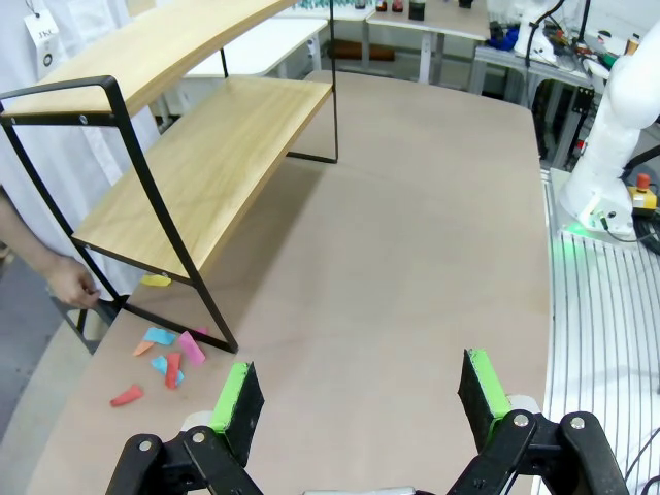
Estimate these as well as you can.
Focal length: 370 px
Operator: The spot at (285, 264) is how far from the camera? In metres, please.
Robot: 0.540 m.
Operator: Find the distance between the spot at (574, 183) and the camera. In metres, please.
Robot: 0.732 m.
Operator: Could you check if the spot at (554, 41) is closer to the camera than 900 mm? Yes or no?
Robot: No.
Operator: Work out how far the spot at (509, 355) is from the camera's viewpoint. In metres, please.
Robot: 0.433 m.
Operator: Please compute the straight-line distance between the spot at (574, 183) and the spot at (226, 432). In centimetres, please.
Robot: 89.1 cm.
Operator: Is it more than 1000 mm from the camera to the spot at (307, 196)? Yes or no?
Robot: No.
